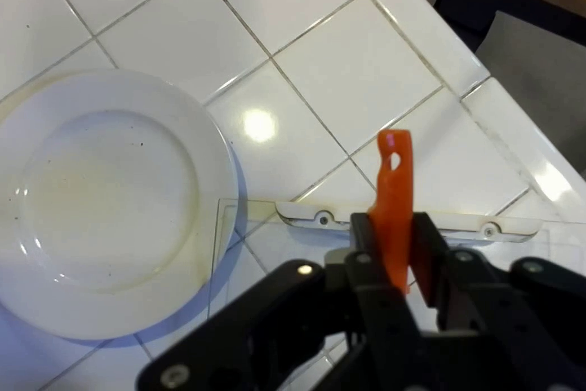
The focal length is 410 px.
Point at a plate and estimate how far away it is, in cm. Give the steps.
Position in the image: (104, 172)
Edge pixels: (54, 333), (143, 74)
Apparent size = sqrt((143 - 54)^2 + (333 - 74)^2) = 274 px
True size: about 21.1 cm
Depth = focal length * true size / apparent size = 410 * 21.1 / 274 = 31.6 cm
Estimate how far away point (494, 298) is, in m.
0.100
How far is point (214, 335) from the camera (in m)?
0.094
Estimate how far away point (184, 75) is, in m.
0.360
